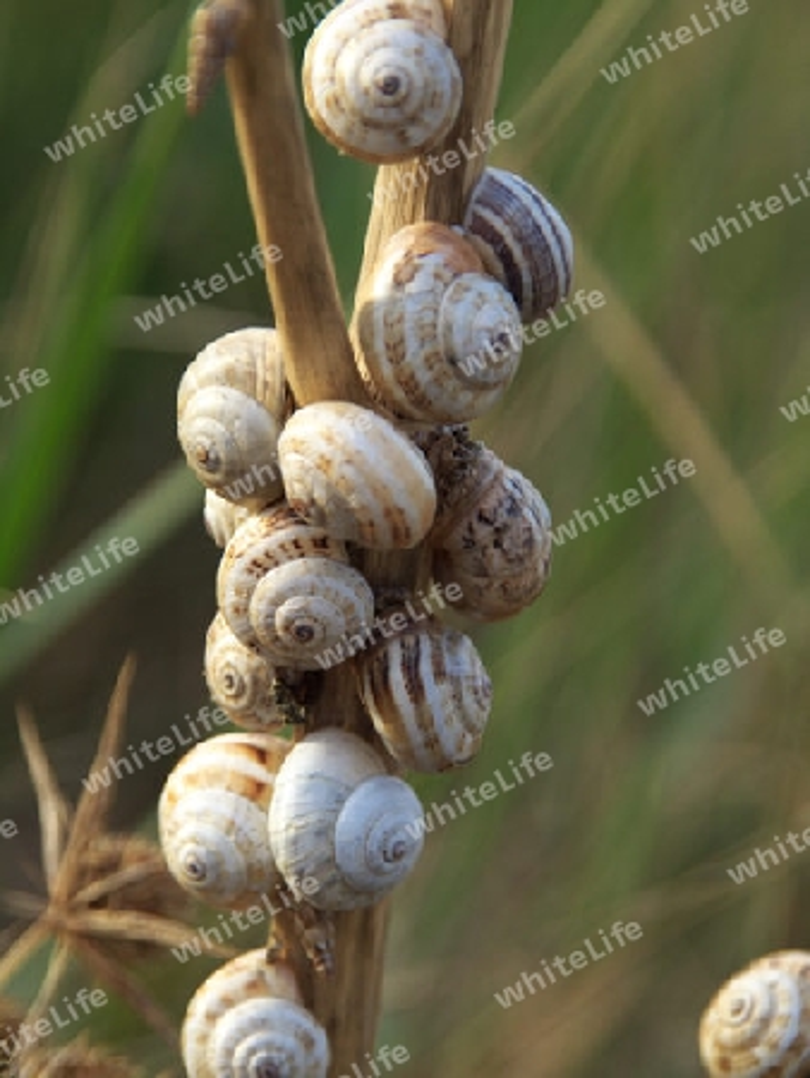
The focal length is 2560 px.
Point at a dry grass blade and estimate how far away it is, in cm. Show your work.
Position in the image: (99, 796)
Edges: (63, 901), (133, 659)
Size in pixels = √((133 - 63)² + (901 - 659)²) = 252 px
Physical size ≈ 2.2 cm
Distance from the camera = focal length · physical size / size in pixels = 2560 · 2.2 / 252 = 22.3 cm
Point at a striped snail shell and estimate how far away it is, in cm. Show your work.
Position in the image: (437, 329)
Edges: (420, 223), (449, 420)
Size in pixels = √((449 - 420)² + (420 - 223)²) = 199 px
Physical size ≈ 1.4 cm
Distance from the camera = focal length · physical size / size in pixels = 2560 · 1.4 / 199 = 18.0 cm
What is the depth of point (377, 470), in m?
0.182
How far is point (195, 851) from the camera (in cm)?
19.5
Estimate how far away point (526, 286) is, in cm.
19.3
